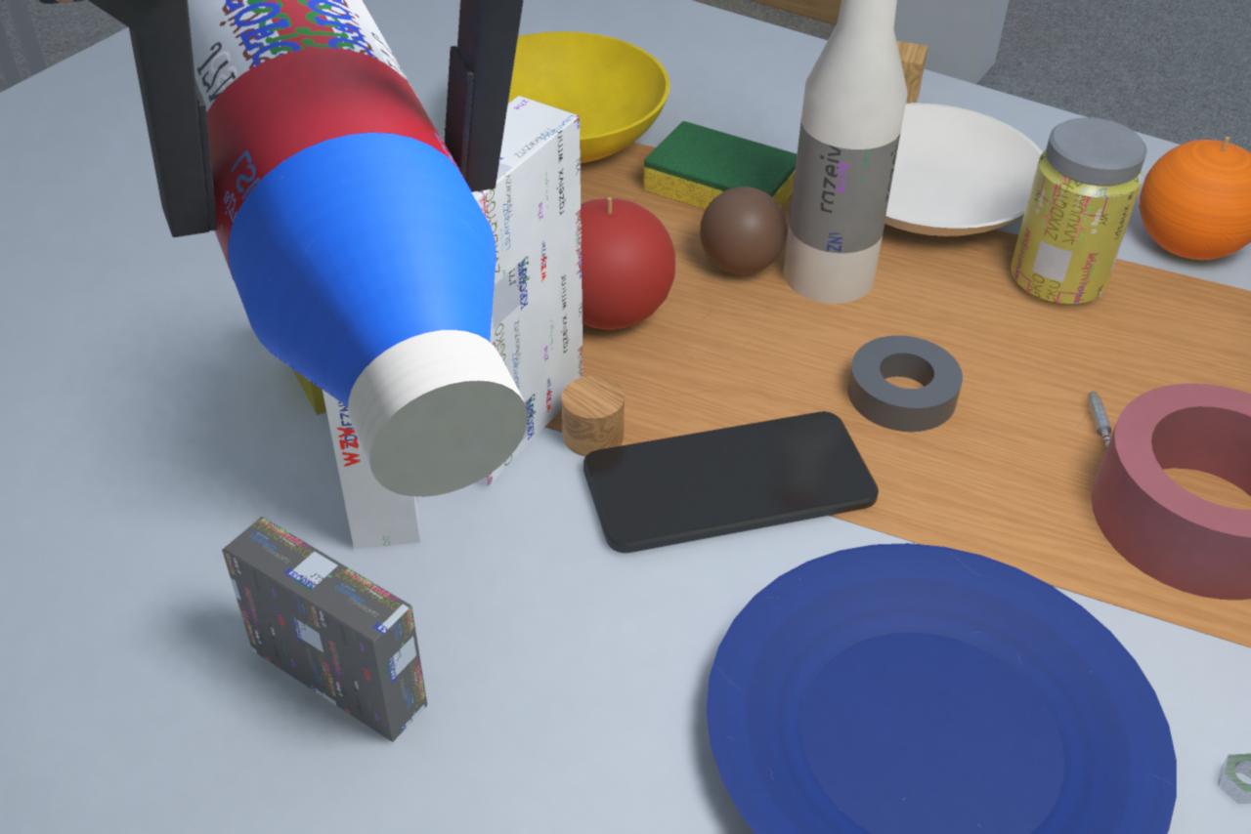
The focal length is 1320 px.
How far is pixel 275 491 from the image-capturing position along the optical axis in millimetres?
725

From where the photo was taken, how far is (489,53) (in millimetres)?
263

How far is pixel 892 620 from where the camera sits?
658 mm

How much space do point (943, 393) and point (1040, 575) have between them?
12.6cm

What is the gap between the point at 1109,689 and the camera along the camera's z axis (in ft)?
2.032

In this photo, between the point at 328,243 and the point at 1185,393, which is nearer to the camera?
the point at 328,243

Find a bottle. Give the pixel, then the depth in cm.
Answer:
(355, 236), 24.0 cm

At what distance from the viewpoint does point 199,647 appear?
0.648 m

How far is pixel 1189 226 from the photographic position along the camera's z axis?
33.45 inches

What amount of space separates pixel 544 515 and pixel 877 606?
18.3 cm

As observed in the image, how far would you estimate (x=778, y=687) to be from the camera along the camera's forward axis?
2.049 ft

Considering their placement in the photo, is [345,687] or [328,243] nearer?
[328,243]

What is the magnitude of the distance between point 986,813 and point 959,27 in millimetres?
2187

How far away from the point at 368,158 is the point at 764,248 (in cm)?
60.7

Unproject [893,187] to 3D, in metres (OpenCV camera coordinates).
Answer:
(0.192, -0.165, 0.942)

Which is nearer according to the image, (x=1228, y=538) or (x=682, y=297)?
(x=1228, y=538)

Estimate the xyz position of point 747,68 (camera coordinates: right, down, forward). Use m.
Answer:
(0.099, -0.284, 1.073)

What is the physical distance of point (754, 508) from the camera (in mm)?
708
